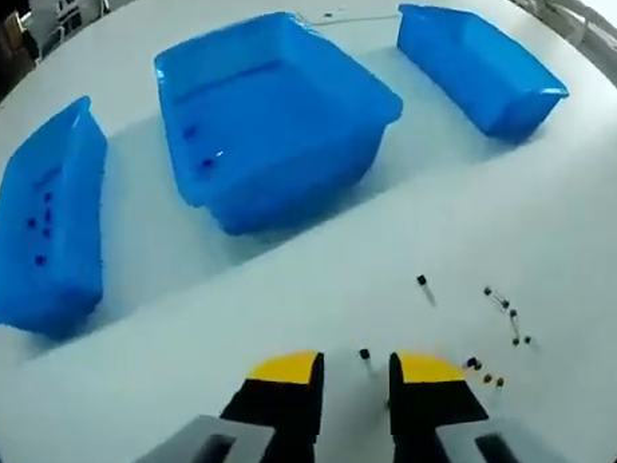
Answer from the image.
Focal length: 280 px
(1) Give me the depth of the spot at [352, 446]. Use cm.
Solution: 11.3 centimeters.
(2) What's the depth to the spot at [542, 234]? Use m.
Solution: 0.156 meters.
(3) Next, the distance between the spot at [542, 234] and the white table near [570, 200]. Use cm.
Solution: 6.7 centimeters.
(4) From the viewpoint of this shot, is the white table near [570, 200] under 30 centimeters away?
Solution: Yes.
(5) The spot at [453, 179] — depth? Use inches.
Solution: 7.0 inches.
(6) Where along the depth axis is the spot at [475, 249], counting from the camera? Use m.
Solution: 0.155 meters.
